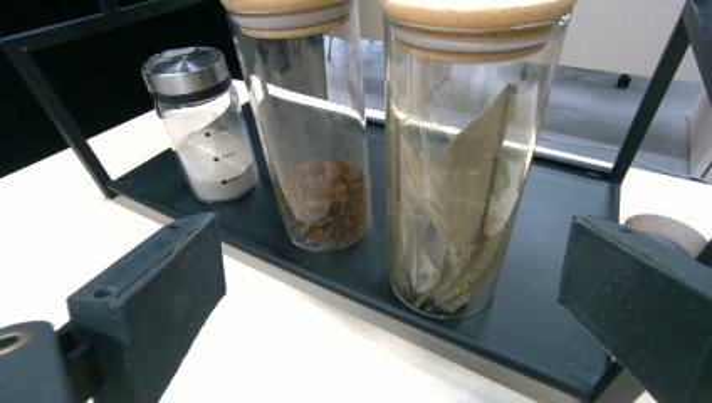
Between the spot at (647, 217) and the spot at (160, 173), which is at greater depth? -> spot at (160, 173)
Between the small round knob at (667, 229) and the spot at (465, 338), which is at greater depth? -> small round knob at (667, 229)
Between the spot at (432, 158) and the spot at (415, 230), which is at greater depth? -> spot at (415, 230)
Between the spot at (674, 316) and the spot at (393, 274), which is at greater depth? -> spot at (393, 274)
